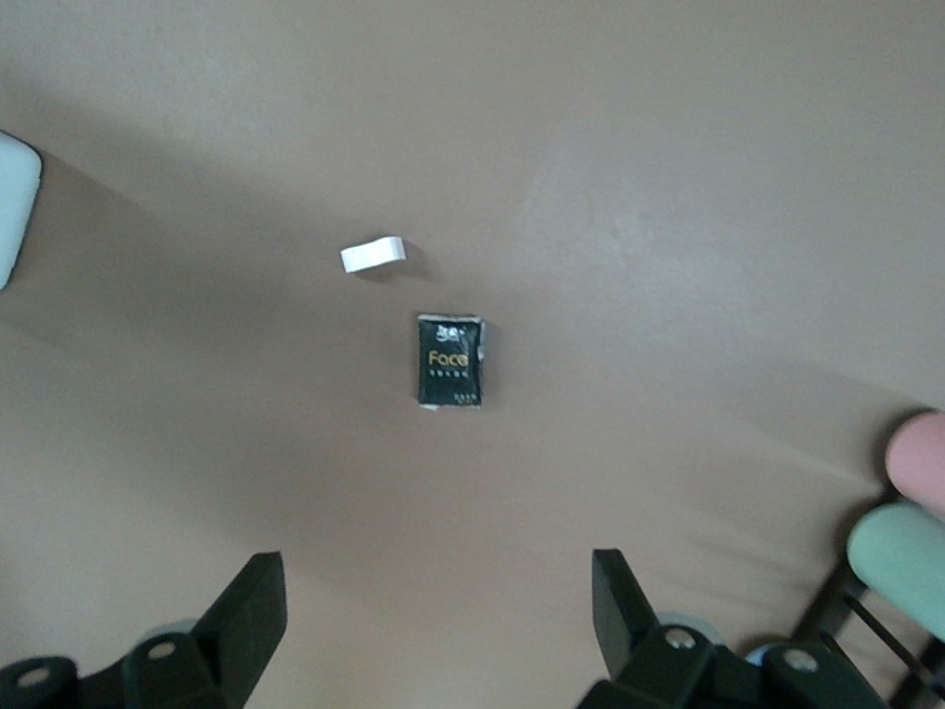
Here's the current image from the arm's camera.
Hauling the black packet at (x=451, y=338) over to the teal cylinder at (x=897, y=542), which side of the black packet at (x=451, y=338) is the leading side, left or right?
right
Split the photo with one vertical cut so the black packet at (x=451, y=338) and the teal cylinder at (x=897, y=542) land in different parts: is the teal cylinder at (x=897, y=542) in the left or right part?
right
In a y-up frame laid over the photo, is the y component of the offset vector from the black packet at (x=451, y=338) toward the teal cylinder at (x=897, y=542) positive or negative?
negative
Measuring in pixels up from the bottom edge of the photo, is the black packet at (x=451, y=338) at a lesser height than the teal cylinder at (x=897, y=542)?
no
